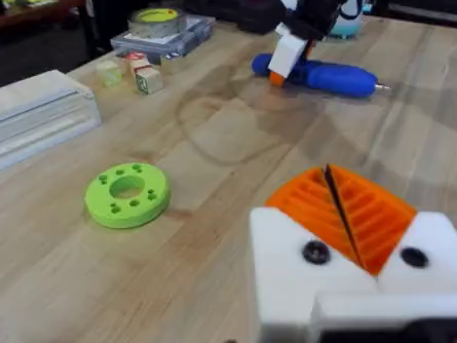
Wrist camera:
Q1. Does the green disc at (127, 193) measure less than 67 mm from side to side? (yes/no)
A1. No

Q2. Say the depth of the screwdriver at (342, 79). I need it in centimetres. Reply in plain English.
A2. The screwdriver at (342, 79) is at a depth of 56.6 cm.

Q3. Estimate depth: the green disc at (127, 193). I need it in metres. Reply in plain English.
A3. The range from the camera to the green disc at (127, 193) is 0.419 m.

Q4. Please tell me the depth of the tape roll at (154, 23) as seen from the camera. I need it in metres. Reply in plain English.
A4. In camera coordinates, the tape roll at (154, 23) has a depth of 0.696 m.

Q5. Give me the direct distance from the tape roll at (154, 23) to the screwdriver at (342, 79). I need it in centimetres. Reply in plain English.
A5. The real-world distance between the tape roll at (154, 23) and the screwdriver at (342, 79) is approximately 36.4 cm.

